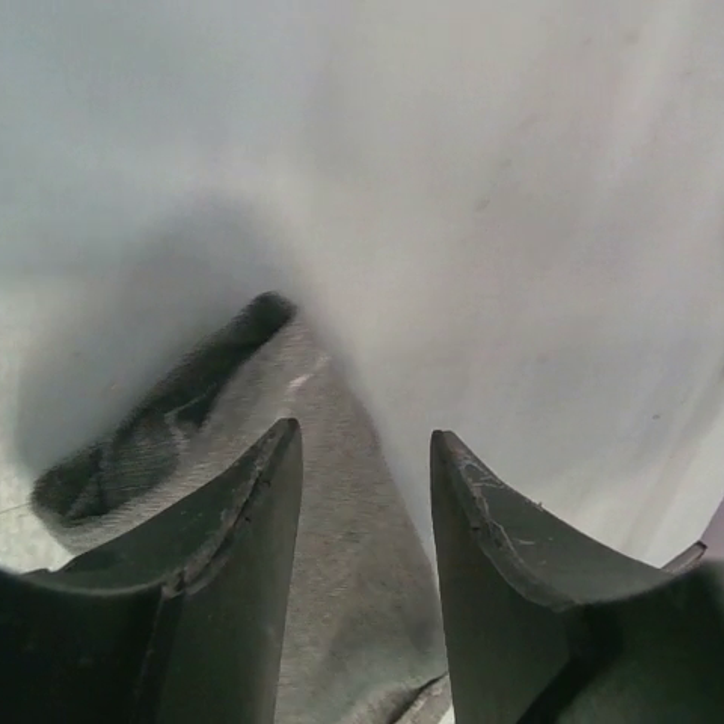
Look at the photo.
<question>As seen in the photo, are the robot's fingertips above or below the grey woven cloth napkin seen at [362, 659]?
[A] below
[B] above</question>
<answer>B</answer>
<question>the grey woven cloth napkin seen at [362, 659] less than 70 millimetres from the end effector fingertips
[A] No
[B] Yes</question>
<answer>A</answer>
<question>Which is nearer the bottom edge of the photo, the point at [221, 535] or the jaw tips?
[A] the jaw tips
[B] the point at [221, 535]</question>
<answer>B</answer>
